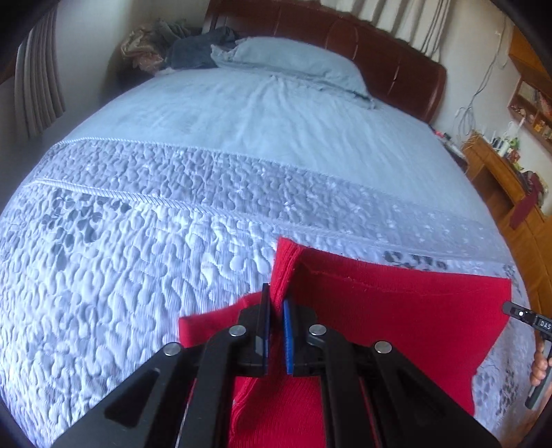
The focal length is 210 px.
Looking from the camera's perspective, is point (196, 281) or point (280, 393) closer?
point (280, 393)

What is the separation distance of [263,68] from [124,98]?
631 mm

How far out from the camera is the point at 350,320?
0.488 feet

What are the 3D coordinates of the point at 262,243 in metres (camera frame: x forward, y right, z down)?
(0.284, -0.017, 0.011)

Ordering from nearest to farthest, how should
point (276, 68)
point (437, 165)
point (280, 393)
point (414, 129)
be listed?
point (280, 393) < point (437, 165) < point (276, 68) < point (414, 129)

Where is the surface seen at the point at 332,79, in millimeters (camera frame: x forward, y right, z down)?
(808, 280, -766)

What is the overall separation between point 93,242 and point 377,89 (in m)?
1.66

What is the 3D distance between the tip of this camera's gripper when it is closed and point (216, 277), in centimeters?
12.7

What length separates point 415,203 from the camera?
1.501ft

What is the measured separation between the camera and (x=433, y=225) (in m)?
0.42

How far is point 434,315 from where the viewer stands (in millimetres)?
178

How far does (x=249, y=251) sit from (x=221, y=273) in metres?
0.05

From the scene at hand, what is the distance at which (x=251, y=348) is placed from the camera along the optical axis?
0.233 feet

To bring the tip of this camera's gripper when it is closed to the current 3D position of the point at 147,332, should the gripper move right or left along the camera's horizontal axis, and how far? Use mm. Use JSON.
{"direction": "left", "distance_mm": 133}

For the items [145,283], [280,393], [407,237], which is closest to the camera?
[280,393]

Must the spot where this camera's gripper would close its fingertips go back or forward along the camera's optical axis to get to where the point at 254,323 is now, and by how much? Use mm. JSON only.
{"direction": "back", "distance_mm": 45}

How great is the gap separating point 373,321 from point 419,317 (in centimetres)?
7.2

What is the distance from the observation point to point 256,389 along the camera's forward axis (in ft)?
0.36

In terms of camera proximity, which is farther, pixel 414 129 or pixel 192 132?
pixel 414 129

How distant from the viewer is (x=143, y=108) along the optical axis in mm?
432

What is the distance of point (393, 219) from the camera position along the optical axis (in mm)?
399

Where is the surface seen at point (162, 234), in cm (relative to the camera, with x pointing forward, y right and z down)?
(24.7, -14.6, 0.0)

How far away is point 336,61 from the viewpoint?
777 mm

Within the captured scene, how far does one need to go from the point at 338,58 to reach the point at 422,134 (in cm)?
64.1

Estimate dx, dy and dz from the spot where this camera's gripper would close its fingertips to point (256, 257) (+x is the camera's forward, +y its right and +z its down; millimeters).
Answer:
(140, -24, -6)

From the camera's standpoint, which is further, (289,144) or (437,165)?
(437,165)

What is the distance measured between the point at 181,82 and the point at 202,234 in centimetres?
70.5
